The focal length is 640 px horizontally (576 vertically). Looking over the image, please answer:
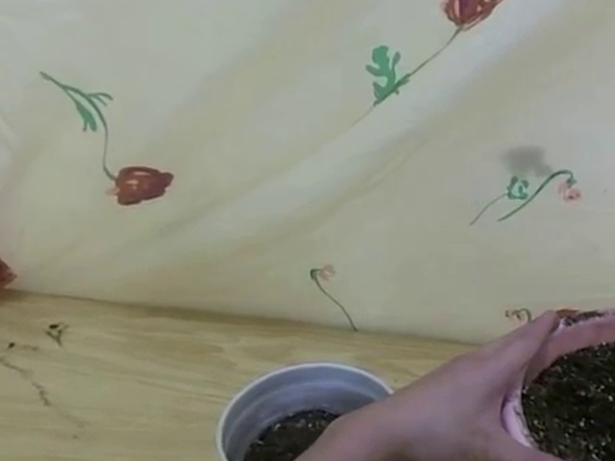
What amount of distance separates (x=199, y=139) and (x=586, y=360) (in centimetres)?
40.4

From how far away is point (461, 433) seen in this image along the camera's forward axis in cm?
34.3

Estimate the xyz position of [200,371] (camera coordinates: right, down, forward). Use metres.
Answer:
(-0.104, 0.158, 0.681)

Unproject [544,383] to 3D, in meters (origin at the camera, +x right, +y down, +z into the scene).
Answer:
(0.170, 0.124, 0.436)

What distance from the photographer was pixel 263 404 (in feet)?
1.697

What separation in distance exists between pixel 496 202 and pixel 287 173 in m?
0.196

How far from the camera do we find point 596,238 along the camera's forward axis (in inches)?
22.25

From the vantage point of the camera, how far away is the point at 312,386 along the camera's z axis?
519 mm

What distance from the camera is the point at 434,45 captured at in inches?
19.81

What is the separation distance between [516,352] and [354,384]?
16.6cm

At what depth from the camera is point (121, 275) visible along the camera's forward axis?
2.485ft

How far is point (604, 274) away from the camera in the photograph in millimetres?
588

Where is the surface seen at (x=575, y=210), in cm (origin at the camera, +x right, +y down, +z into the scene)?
(24.2, -2.2, 55.5)

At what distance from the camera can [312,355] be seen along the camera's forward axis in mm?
696

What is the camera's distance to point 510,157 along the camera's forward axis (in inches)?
21.29
